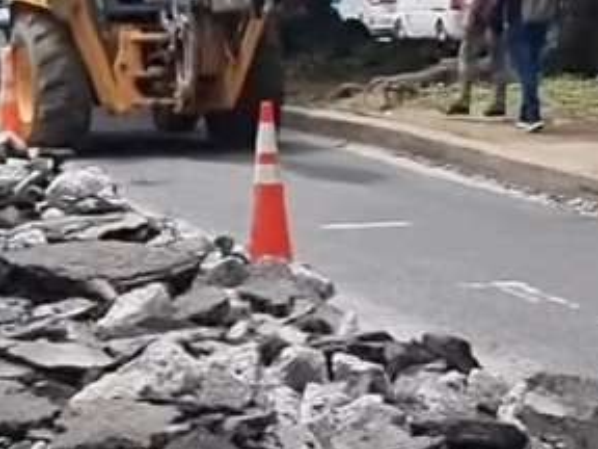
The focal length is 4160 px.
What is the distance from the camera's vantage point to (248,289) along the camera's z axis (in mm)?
17759

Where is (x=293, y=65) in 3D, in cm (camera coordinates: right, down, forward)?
(-6, -177, 4627)

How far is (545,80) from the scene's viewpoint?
4139 cm

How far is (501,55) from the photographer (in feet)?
121

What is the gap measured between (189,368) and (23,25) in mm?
19208

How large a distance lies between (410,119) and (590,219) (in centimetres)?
980

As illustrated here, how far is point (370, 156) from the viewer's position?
34127 millimetres

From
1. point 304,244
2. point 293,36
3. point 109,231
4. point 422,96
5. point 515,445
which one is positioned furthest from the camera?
point 293,36

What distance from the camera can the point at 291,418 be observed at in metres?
13.6

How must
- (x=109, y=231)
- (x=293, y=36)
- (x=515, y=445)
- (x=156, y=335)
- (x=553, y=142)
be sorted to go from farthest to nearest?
(x=293, y=36) → (x=553, y=142) → (x=109, y=231) → (x=156, y=335) → (x=515, y=445)

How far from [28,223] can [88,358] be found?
22.7ft

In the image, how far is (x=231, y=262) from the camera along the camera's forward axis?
61.0 ft

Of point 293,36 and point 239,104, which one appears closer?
point 239,104

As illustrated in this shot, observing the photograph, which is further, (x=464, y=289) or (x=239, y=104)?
(x=239, y=104)

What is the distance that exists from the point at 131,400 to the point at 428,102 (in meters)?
25.1

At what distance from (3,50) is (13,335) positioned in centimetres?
1882

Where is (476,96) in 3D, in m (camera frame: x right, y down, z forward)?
(1.67, -1.20, 39.07)

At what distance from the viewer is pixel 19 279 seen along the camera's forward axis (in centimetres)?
1865

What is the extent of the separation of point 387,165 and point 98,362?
17.8 meters

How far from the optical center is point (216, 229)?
2557cm

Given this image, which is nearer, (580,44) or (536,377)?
(536,377)

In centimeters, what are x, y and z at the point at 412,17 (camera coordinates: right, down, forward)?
(175, -320, 6440)

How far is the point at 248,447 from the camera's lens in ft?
42.6
